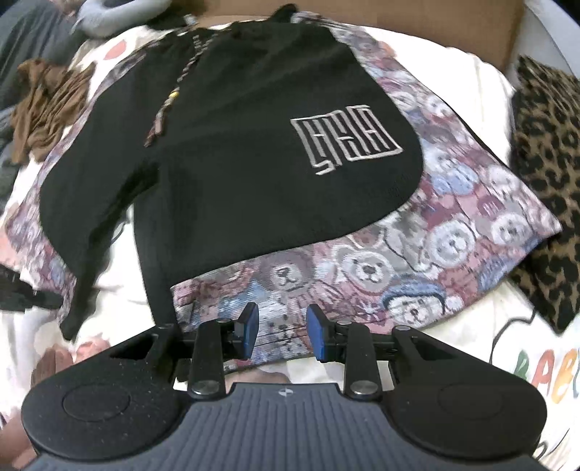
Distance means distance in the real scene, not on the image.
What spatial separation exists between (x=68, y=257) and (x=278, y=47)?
394 millimetres

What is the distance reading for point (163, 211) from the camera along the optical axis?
8.78 inches

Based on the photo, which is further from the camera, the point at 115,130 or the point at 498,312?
the point at 115,130

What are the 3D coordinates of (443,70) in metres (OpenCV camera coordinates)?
(0.208, -0.237, 0.258)

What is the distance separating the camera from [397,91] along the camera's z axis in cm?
25.5

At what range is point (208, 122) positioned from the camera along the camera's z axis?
0.272 meters

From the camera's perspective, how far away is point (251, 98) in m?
0.277

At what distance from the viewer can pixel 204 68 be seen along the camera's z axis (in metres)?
0.310

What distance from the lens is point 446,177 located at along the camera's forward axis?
0.199 m

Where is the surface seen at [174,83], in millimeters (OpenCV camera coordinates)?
(-173, -251, 332)

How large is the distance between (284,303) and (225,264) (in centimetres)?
5.3

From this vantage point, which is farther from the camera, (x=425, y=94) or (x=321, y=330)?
(x=425, y=94)

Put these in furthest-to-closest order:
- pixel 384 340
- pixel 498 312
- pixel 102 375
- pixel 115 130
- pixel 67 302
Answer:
pixel 115 130 → pixel 67 302 → pixel 498 312 → pixel 384 340 → pixel 102 375

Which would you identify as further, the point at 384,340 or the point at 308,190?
the point at 308,190

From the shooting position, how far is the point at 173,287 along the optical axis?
19.4cm

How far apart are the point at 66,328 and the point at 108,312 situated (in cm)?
7.1

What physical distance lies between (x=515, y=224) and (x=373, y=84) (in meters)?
0.221

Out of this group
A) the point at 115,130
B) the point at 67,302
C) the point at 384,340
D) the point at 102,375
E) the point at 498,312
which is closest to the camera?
the point at 102,375

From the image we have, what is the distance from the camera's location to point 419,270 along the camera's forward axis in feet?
0.585

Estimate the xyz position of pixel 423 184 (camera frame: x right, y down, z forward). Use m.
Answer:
(0.115, -0.054, 0.204)

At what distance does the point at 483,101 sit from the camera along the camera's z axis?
0.227m

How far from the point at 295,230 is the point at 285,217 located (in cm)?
1.4

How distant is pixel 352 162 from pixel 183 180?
15.7 centimetres
